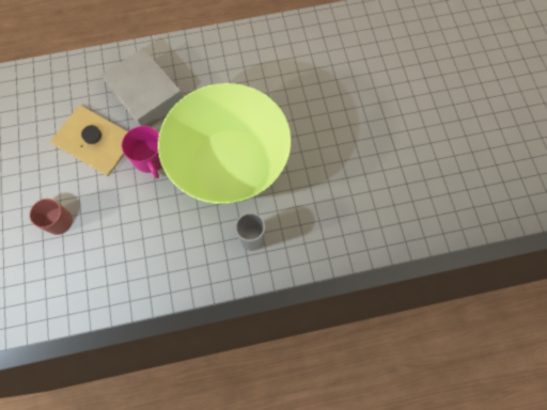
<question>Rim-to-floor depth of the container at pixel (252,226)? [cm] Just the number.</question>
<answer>9</answer>
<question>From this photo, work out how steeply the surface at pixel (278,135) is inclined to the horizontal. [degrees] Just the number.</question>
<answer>67</answer>
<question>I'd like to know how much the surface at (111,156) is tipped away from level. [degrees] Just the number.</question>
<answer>1</answer>
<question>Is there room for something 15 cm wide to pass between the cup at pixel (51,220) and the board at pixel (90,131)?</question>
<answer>No</answer>
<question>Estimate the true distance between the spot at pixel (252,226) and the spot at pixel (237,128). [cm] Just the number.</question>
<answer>23</answer>
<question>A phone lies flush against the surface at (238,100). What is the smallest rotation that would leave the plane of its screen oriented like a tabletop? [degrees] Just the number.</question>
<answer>68</answer>
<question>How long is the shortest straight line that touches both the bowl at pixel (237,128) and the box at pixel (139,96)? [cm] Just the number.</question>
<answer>8</answer>
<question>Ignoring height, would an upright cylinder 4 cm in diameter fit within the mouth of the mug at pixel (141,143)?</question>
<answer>Yes</answer>
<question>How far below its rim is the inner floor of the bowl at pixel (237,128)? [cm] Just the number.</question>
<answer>11</answer>
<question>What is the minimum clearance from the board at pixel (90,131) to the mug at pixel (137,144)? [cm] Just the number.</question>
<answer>1</answer>
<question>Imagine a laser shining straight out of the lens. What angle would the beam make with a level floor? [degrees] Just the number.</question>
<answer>71</answer>
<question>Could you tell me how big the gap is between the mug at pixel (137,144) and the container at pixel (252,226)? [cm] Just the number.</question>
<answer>20</answer>
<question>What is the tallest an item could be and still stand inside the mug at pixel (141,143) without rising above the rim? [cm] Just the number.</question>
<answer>6</answer>
